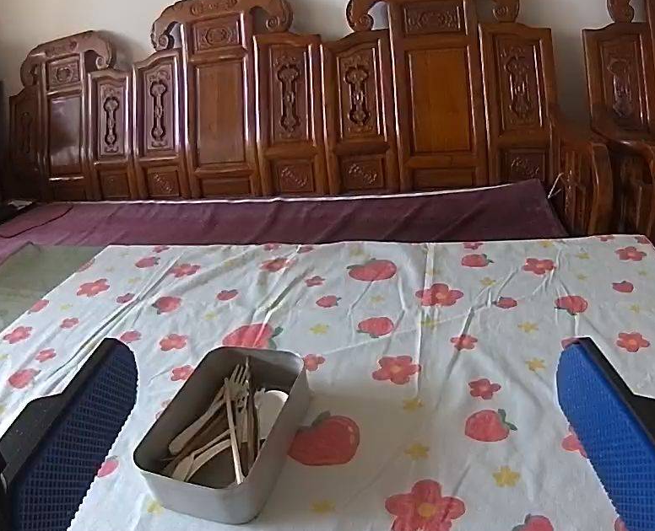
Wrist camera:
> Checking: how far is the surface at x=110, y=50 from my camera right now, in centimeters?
167.8 centimeters
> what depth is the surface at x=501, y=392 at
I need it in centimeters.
54.9 centimeters
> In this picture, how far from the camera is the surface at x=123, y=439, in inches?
21.3 inches
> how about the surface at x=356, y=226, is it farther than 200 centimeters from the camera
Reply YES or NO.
NO
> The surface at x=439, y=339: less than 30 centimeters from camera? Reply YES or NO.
NO
